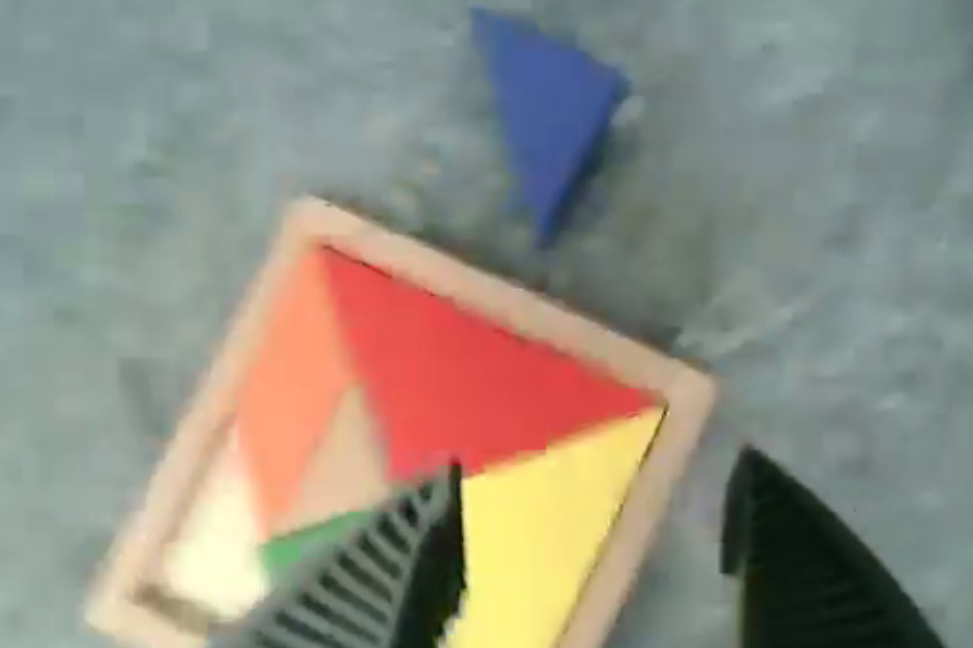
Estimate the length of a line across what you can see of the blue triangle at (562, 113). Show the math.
Physical size ≈ 3.6 cm
Endpoints: (501, 129), (632, 95)
Size in the image = √((632 - 501)² + (129 - 95)²) = 135 px
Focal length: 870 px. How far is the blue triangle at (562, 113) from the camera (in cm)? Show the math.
Distance = focal length · physical size / size in the image = 870 · 3.6 / 135 = 23.2 cm
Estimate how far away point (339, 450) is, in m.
0.230
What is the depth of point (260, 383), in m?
0.234
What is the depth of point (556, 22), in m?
0.233
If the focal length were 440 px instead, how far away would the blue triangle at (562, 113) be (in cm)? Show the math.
Distance = focal length · physical size / size in the image = 440 · 3.6 / 135 = 11.7 cm
